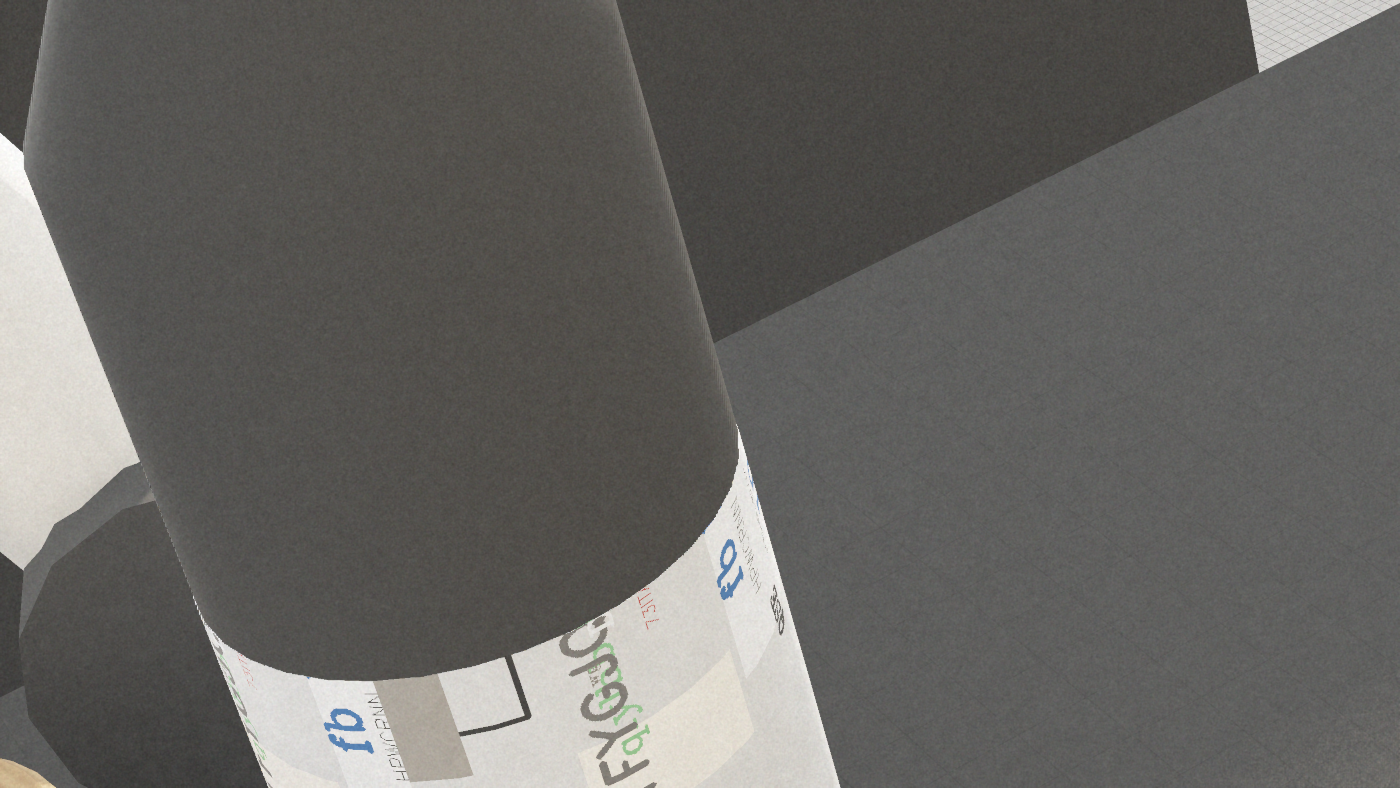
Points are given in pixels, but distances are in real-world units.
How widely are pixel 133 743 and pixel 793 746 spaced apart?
0.129 metres

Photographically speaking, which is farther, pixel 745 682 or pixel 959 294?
pixel 959 294

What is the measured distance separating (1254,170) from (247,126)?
0.455 meters

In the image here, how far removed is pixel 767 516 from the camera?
31.39 inches

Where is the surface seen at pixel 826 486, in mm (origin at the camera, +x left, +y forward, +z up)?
(-29, 802, -21)

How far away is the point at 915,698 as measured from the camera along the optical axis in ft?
2.389

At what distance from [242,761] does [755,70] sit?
67.4 cm

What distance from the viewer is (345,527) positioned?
492mm

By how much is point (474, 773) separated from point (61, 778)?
0.287 metres

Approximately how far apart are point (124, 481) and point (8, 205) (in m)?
0.050

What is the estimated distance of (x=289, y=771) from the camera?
532mm

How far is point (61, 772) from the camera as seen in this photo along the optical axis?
0.780m

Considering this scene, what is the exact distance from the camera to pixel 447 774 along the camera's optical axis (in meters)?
0.515

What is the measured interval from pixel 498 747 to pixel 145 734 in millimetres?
117

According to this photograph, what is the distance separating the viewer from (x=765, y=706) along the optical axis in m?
0.539

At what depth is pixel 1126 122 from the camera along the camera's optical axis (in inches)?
52.86

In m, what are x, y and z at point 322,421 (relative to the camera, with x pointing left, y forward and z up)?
(0.052, 0.482, -0.004)

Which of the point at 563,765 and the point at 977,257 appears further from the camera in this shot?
the point at 977,257

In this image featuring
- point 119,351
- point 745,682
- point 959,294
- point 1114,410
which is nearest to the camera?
point 119,351

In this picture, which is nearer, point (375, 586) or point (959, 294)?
point (375, 586)

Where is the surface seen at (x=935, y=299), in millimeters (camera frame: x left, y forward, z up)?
(-58, 858, 23)

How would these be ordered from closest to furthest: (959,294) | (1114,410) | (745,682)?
(745,682), (1114,410), (959,294)

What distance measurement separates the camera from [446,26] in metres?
0.468
